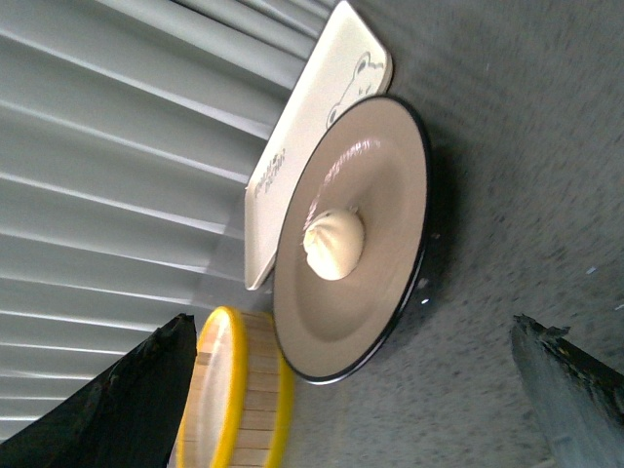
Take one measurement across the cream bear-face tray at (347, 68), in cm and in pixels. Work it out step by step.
Real size: about 37.6 cm
Edge pixels: (246, 277), (369, 30)
Apparent size = sqrt((369 - 246)^2 + (277 - 30)^2) = 276 px
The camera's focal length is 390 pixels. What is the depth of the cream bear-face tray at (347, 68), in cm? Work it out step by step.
Distance = focal length * real size / apparent size = 390 * 37.6 / 276 = 53.1 cm
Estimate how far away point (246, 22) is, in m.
0.62
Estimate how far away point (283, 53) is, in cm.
66.5
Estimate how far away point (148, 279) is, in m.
1.01
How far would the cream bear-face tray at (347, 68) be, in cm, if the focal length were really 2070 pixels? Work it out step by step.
Distance = focal length * real size / apparent size = 2070 * 37.6 / 276 = 282.0 cm
